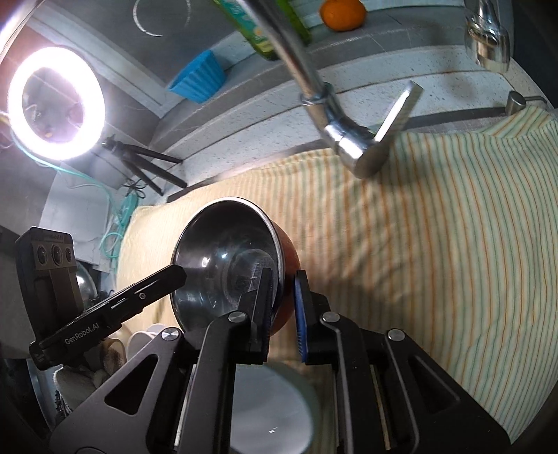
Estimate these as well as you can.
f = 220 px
From the viewpoint of this photo, point (288,160) is 251 mm away.
From the viewpoint of this photo, point (346,63) is 245 mm away.
From the viewpoint of this photo, point (125,161) is 347 mm away.
From the viewpoint of this photo, point (222,187) is 305 mm away.
From the viewpoint of this photo, point (167,254) is 323 mm away.
From the viewpoint of this photo, point (287,277) is 115 mm away.
